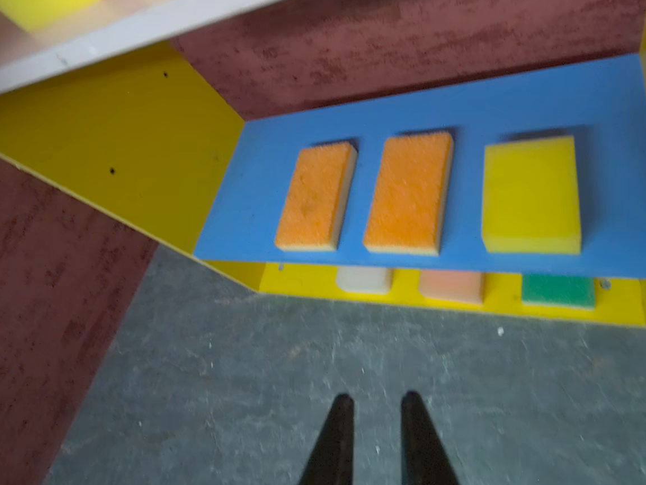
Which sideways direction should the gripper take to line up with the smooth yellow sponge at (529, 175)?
Right.
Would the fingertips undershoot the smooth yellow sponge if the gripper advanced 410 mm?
No.
